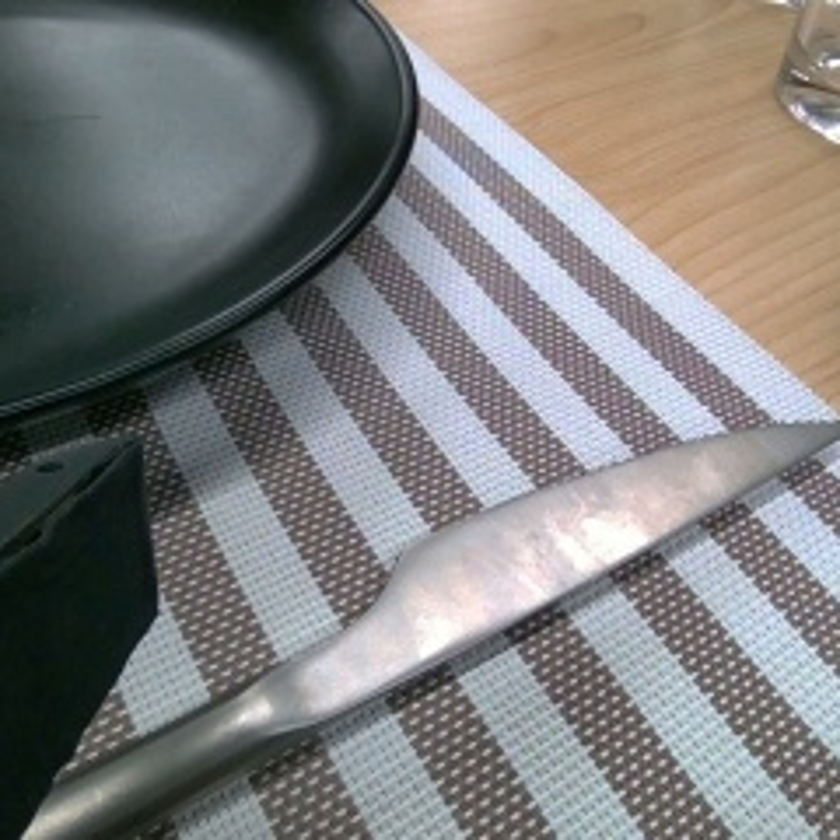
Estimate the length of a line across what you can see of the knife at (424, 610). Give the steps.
True size: about 1.8 cm
Edges: (399, 563), (451, 658)
Size in pixels = sqrt((451 - 399)^2 + (658 - 563)^2) = 108 px
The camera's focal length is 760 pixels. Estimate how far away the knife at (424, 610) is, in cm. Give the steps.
Distance = focal length * true size / size in pixels = 760 * 1.8 / 108 = 12.7 cm
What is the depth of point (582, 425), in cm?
15.8
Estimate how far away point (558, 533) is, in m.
0.134
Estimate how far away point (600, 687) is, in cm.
12.4
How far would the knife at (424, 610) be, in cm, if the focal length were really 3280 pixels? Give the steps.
Distance = focal length * true size / size in pixels = 3280 * 1.8 / 108 = 54.7 cm
